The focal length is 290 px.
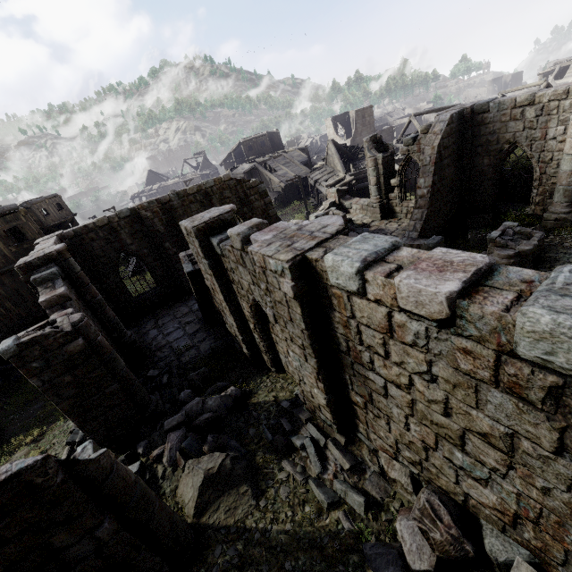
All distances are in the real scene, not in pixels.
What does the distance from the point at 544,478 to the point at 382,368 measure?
1.91 m

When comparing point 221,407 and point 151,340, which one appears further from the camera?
point 151,340

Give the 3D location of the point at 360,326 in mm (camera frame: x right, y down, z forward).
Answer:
(1072, 584, 4109)

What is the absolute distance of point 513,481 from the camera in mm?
3172

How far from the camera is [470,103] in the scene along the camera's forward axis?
14078mm

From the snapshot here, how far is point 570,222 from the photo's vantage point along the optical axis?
12203 mm

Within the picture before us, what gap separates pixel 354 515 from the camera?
205 inches

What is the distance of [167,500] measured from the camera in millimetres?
6621

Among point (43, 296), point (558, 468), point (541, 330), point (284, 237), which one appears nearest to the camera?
point (541, 330)

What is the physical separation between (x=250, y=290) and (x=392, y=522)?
5455mm

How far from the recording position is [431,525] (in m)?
4.08

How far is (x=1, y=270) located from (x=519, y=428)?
889 inches

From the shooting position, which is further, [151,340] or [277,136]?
[277,136]

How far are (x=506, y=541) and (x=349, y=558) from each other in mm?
2324

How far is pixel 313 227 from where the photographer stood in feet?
16.8

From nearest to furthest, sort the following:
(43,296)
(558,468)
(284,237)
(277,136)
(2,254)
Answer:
(558,468) → (284,237) → (43,296) → (2,254) → (277,136)

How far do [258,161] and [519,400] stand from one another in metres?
46.6

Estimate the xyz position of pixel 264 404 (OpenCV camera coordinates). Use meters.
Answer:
(-0.66, 3.58, 8.64)

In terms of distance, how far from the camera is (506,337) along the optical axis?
2412mm

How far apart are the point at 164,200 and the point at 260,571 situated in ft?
54.6

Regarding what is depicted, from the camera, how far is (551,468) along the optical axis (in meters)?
2.69

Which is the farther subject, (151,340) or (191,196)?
(191,196)

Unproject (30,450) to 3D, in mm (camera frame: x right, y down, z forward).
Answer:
(-9208, 5950, 10320)
